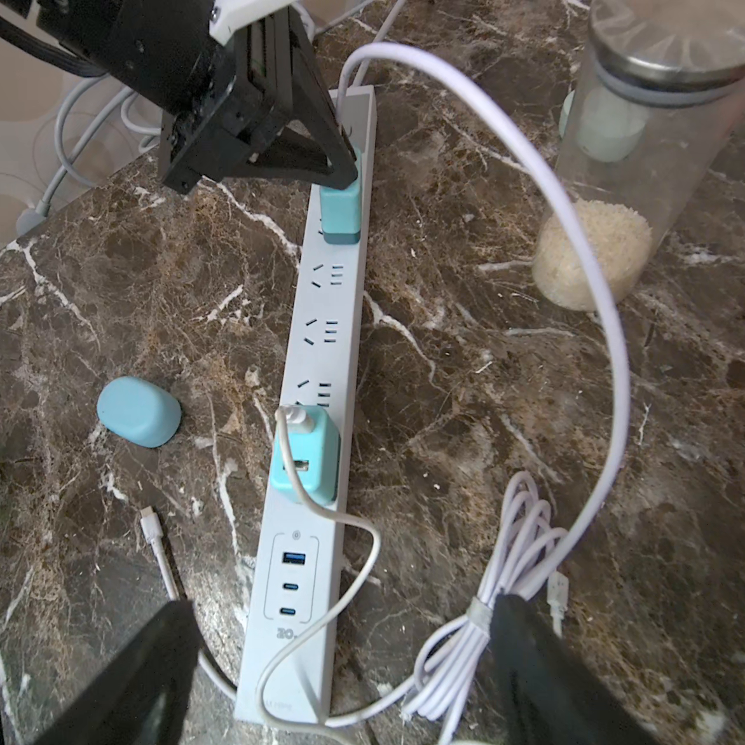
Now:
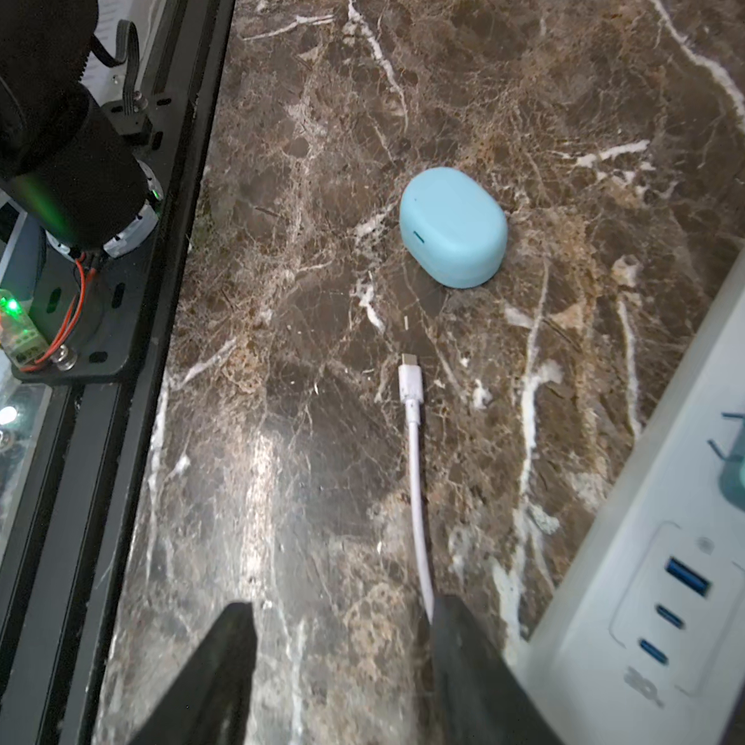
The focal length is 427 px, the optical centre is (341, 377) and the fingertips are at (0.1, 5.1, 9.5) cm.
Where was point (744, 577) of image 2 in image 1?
[317, 541]
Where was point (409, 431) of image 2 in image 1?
[158, 559]
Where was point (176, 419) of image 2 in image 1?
[10, 652]
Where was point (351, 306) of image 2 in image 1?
[102, 494]
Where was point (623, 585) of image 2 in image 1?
[265, 583]
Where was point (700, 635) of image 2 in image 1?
[306, 587]
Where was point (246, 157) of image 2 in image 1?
out of view
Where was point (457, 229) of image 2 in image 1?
[136, 417]
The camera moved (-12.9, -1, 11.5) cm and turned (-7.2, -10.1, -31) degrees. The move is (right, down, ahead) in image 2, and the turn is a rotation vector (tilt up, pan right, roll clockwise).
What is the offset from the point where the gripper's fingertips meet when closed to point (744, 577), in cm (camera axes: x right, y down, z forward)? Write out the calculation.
In image 1: (317, 541)
Lens distortion: small
With the camera's turn undone = (317, 541) rotated by (7.2, 10.1, 31) degrees = (325, 469)
Parallax in x = 325 − 744 = -419 px
Pixels from centre = 325 − 341 = -16 px
Depth = (focal length × move right − pixels from centre × move ahead) ÷ parallax = (427 × (-12.9) − (-16) × 11.5) ÷ (-419) = (-5508.3 − (-184)) ÷ (-419) = -5324.3 ÷ (-419) = 12.7 cm
Right of the camera ≈ 12.0 cm
Down from the camera ≈ 5.6 cm
Offset = (right, down, depth) − fingertips = (12.0, 5.6, 12.7) − (0.1, 5.1, 9.5) = (11.9, 0.5, 3.2) cm
Between the fingers? no
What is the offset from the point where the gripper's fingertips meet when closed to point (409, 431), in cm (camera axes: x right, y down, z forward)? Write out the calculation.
In image 1: (158, 559)
Lens distortion: small
With the camera's turn undone = (158, 559) rotated by (7.2, 10.1, 31) degrees = (196, 403)
Parallax in x = 196 − 409 = -213 px
Pixels from centre = 196 − 341 = -145 px
Depth = (focal length × move right − pixels from centre × move ahead) ÷ parallax = (427 × (-12.9) − (-145) × 11.5) ÷ (-213) = (-5508.3 − (-1667.5)) ÷ (-213) = -3840.8 ÷ (-213) = 18.0 cm
Right of the camera ≈ 2.9 cm
Down from the camera ≈ 2.1 cm
Offset = (right, down, depth) − fingertips = (2.9, 2.1, 18.0) − (0.1, 5.1, 9.5) = (2.8, -3.0, 8.5) cm
Between the fingers? no
